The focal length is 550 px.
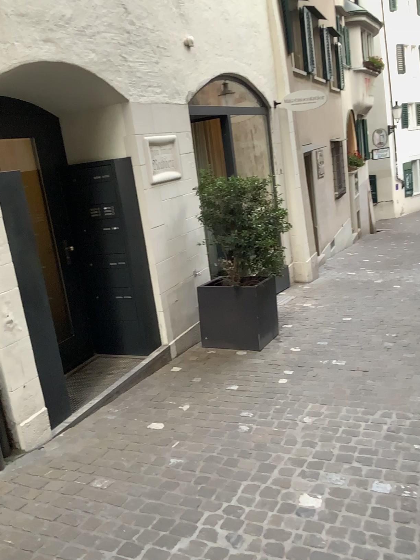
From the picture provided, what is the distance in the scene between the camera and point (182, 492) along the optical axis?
8.99 feet

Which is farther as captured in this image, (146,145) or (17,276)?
(146,145)

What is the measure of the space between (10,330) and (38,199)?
1.61 m

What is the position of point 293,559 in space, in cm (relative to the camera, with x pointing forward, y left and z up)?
(220, -33, -112)

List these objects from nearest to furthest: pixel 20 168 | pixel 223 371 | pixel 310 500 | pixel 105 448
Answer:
pixel 310 500 → pixel 105 448 → pixel 20 168 → pixel 223 371

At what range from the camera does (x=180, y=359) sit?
491 cm

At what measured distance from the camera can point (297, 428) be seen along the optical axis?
3383 mm

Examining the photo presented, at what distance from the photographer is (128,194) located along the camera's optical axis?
456 centimetres

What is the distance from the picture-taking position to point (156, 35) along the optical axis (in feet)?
16.1

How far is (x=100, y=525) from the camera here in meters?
2.49

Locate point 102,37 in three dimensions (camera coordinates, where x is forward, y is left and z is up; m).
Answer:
(4.13, 0.81, 1.83)

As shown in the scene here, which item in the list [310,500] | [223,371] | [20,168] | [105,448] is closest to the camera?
[310,500]

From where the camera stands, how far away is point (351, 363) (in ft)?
14.6

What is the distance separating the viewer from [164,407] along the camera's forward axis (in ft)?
12.7

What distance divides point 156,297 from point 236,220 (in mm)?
986

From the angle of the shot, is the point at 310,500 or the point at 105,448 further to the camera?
the point at 105,448

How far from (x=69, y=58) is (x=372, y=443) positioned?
3.14 meters

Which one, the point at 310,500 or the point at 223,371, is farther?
the point at 223,371

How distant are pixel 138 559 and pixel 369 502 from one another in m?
1.09

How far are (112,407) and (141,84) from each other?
267cm

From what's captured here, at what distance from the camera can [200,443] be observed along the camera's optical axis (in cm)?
327

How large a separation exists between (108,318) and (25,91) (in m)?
1.96

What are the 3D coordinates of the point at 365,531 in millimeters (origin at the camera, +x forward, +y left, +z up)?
(2357, -664, -1078)
